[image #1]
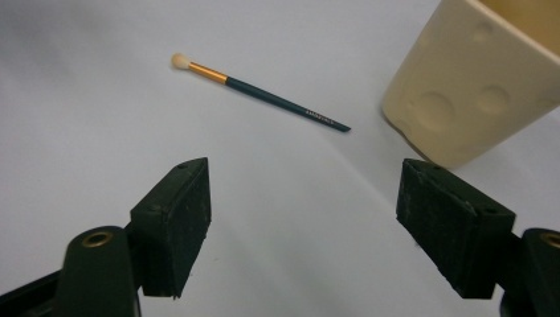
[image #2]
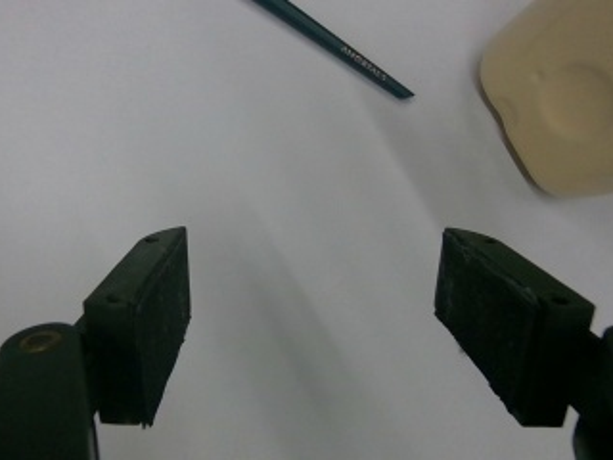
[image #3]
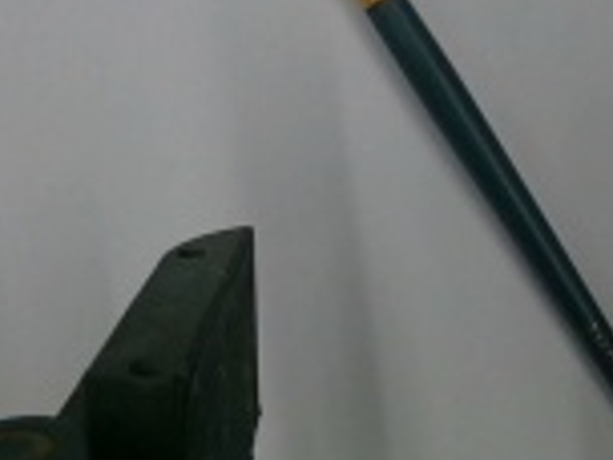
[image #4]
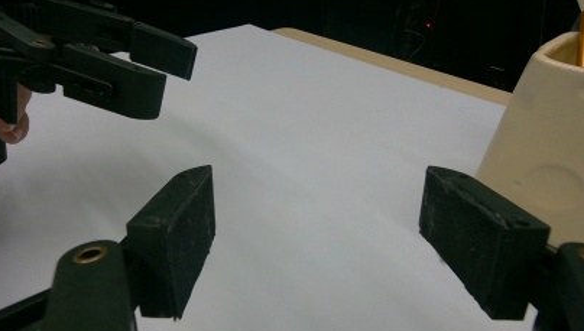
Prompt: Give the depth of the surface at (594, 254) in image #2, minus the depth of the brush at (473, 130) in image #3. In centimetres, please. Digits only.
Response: 4.8

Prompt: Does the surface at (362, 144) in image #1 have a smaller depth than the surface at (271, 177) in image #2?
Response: no

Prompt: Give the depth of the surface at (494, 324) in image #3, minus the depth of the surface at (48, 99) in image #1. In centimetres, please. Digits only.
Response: -5.7

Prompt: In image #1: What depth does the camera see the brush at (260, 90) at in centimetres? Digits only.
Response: 23.5

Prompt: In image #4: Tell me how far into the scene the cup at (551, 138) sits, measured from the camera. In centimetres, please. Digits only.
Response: 16.9

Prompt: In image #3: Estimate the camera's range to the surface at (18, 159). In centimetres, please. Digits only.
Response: 15.3

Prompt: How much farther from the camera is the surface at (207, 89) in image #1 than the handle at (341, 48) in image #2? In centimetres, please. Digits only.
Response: 5.6

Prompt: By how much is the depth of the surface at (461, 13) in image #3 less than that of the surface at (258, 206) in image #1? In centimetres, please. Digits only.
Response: 4.0

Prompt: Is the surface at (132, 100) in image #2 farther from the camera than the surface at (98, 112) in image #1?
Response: no

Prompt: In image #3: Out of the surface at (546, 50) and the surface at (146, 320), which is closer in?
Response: surface at (146, 320)

